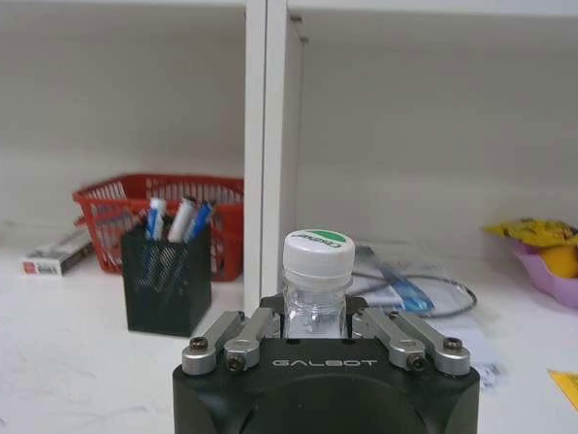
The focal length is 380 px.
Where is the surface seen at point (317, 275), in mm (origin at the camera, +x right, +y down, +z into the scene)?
(13, 26, 167)

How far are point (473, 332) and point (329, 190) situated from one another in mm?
314

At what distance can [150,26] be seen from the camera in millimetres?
482

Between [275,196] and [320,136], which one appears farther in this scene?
[320,136]

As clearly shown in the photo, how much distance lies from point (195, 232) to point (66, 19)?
0.31 m

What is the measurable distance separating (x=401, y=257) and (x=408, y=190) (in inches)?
5.01

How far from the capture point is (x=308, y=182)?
64.0 cm

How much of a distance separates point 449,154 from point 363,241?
0.647 feet

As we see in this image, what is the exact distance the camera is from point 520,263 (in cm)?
63.0

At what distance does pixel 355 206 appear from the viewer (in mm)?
644

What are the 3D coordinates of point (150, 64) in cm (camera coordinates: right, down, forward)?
(-22.1, -24.4, 60.7)

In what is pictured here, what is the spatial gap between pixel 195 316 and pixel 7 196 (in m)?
0.53

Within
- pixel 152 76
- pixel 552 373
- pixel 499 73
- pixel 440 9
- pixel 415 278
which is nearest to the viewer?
pixel 440 9

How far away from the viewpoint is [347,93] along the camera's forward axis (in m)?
0.59

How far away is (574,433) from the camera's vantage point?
0.982 feet

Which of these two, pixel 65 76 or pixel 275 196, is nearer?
pixel 275 196

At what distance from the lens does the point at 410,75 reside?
575 mm

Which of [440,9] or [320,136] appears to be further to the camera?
[320,136]

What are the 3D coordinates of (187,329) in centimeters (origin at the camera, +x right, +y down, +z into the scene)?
(-10.6, 11.8, 39.7)

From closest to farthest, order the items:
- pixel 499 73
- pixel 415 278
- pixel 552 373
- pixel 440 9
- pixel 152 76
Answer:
pixel 440 9, pixel 552 373, pixel 415 278, pixel 499 73, pixel 152 76

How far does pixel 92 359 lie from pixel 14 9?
1.260 feet

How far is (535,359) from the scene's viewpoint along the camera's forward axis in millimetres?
388

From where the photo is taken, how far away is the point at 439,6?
337mm
